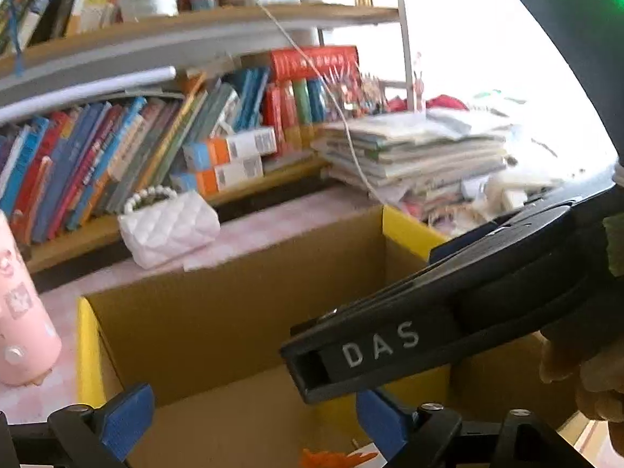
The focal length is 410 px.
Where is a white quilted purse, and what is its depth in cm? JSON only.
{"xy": [178, 225], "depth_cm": 52.4}
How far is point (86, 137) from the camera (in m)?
0.548
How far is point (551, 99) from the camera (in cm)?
128.2
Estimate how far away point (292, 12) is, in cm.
53.7
